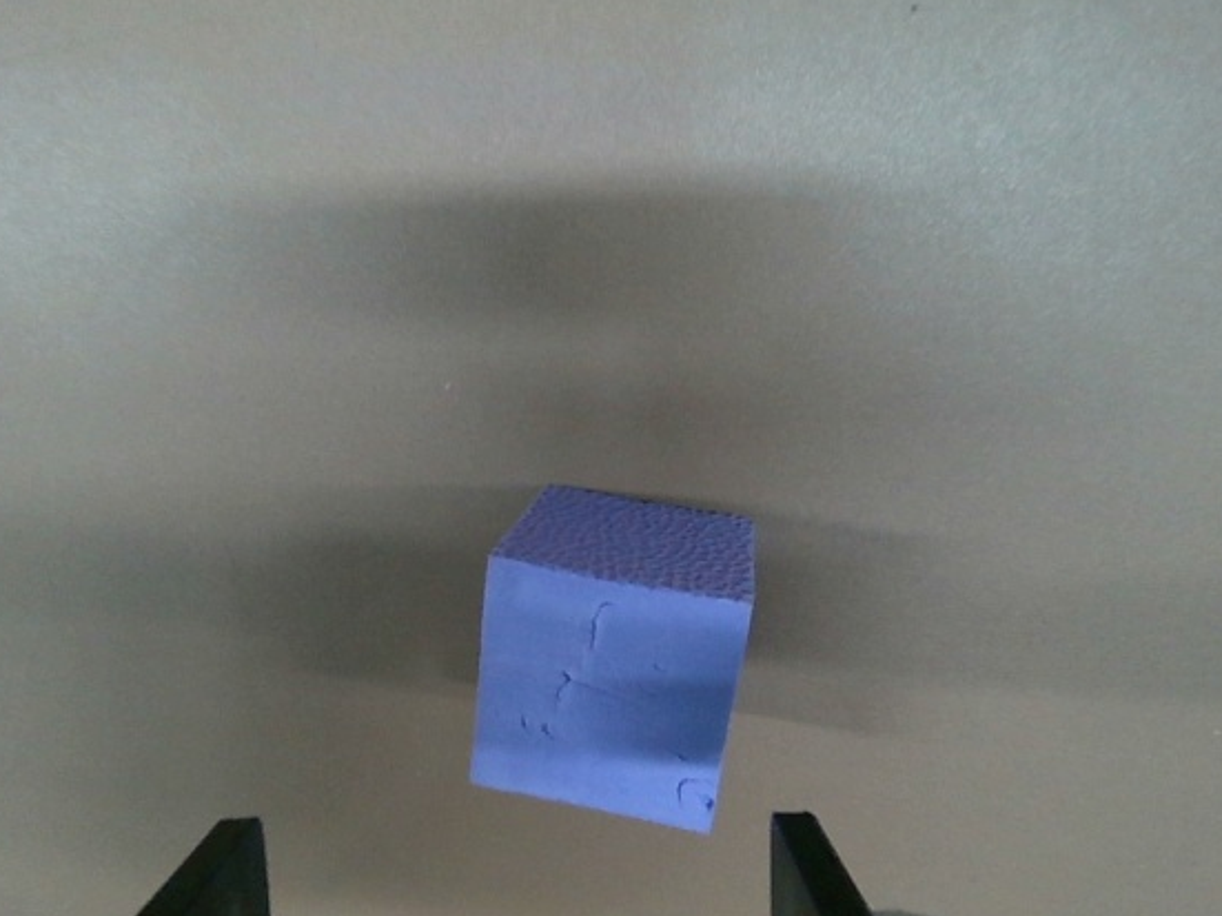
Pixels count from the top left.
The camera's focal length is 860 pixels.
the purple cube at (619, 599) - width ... 6 cm
